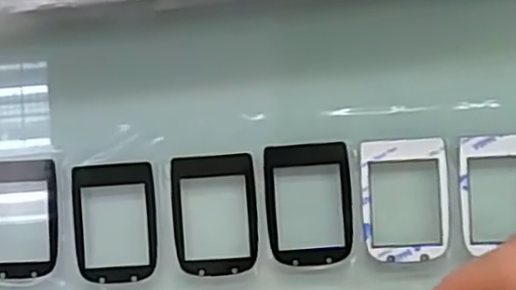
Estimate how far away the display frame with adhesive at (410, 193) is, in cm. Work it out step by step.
Endpoints: (404, 139), (404, 264)
Physical span ≈ 5.2 cm
Span in pixels = 264 − 139 = 125 px
Focal length ≈ 710 px
Distance = focal length × physical span ÷ span in pixels = 710 × 5.2 ÷ 125 = 29.5 cm
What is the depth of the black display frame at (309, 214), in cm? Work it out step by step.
Endpoints: (308, 144), (308, 267)
Physical span ≈ 5.2 cm
Span in pixels = 267 − 144 = 123 px
Distance = focal length × physical span ÷ span in pixels = 710 × 5.2 ÷ 123 = 30.0 cm
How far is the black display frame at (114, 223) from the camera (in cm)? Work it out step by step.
Endpoints: (113, 163), (113, 284)
Physical span ≈ 5.2 cm
Span in pixels = 284 − 163 = 121 px
Distance = focal length × physical span ÷ span in pixels = 710 × 5.2 ÷ 121 = 30.5 cm
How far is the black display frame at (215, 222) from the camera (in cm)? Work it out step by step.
Endpoints: (214, 155), (214, 277)
Physical span ≈ 5.2 cm
Span in pixels = 277 − 155 = 122 px
Distance = focal length × physical span ÷ span in pixels = 710 × 5.2 ÷ 122 = 30.3 cm
